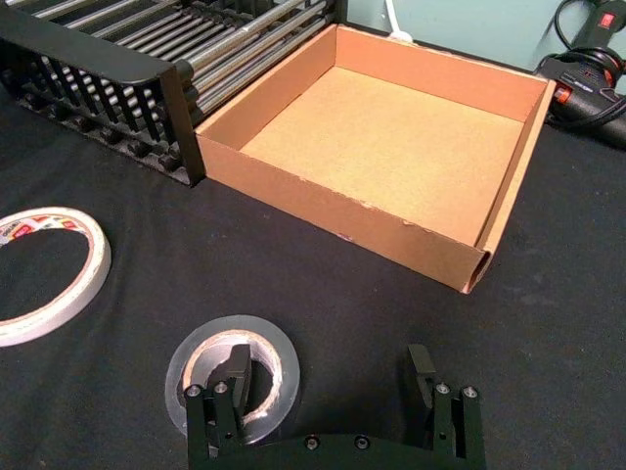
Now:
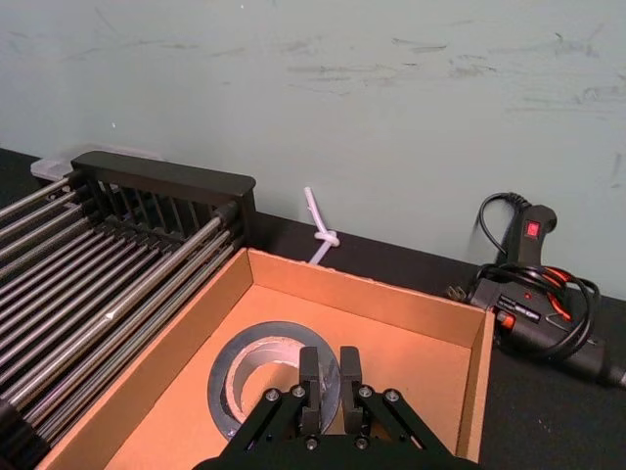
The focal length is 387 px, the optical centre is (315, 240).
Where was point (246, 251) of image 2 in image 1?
[336, 27]
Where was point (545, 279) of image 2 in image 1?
[608, 59]
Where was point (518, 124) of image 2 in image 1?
out of view
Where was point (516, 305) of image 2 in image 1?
[576, 81]
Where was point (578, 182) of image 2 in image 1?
out of view
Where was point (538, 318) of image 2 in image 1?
[592, 92]
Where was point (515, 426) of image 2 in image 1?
[554, 168]
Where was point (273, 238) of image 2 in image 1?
hidden
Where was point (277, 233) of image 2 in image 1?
hidden
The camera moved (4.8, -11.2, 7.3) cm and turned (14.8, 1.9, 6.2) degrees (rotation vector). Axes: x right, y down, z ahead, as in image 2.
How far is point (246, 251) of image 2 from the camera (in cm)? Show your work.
Match in image 1: (336, 27)
Lens distortion: small
With the camera's turn undone = (336, 27) rotated by (-14.8, -1.9, -6.2) degrees = (306, 143)
Disparity in y = 143 - 251 = -108 px
Pixels from centre = 143 - 240 = -97 px
Depth = (focal length * move down - pixels from centre * move ahead) / disparity = (387 * (-11.2) - (-97) * 7.3) / (-108) = (-4334.4 - (-708.1)) / (-108) = -3626.3 / (-108) = 33.6 cm
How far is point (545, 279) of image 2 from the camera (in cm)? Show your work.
Match in image 1: (608, 59)
Lens distortion: small
With the camera's turn undone = (608, 59) rotated by (-14.8, -1.9, -6.2) degrees = (550, 147)
Disparity in y = 147 - 279 = -132 px
Pixels from centre = 147 - 240 = -93 px
Depth = (focal length * move down - pixels from centre * move ahead) / disparity = (387 * (-11.2) - (-93) * 7.3) / (-132) = (-4334.4 - (-678.9)) / (-132) = -3655.5 / (-132) = 27.7 cm
